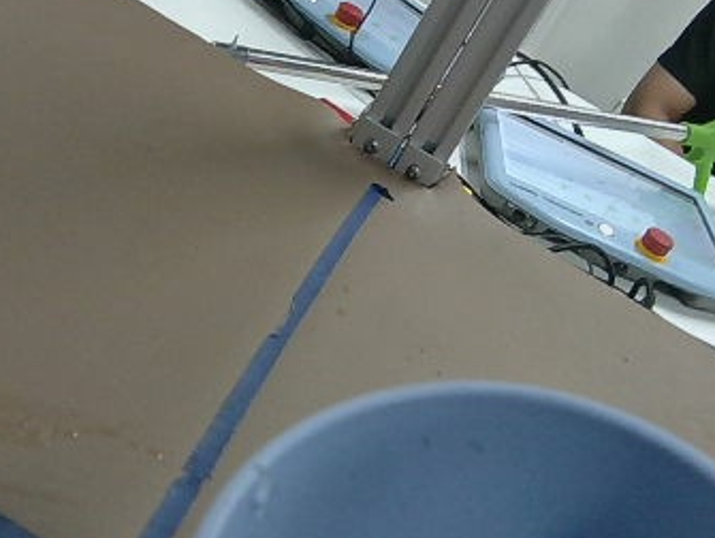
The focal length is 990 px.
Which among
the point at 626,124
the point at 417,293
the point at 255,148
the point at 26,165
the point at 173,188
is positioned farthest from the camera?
the point at 626,124

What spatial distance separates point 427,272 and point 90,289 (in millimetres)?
212

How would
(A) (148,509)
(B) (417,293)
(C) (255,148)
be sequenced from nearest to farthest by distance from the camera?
(A) (148,509)
(B) (417,293)
(C) (255,148)

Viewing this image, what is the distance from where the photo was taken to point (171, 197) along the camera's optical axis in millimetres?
518

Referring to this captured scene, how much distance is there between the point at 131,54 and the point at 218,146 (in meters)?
0.09

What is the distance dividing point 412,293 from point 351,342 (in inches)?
2.85

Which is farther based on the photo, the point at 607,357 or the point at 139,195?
the point at 607,357

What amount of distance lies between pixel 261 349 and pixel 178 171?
130 millimetres

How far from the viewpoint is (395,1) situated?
3.844 feet

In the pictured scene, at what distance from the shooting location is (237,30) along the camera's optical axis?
97.4 cm

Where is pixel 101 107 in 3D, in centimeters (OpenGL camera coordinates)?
(-14.3, 9.0, -55.0)

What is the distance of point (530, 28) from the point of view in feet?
1.91

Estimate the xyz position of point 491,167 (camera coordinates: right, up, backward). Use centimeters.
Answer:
(12.8, 9.7, -93.4)

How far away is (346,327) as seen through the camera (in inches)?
19.80

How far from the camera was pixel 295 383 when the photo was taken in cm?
45.3

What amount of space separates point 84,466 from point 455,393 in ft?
0.70

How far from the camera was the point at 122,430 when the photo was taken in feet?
1.27

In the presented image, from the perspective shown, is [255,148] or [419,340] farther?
[255,148]

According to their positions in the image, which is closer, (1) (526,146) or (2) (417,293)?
(2) (417,293)

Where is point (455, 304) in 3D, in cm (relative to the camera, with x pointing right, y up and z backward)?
(5.6, -2.0, -56.7)

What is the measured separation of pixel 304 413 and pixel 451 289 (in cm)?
16.4

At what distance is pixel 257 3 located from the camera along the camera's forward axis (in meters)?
1.05

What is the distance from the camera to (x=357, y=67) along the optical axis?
1.00 meters
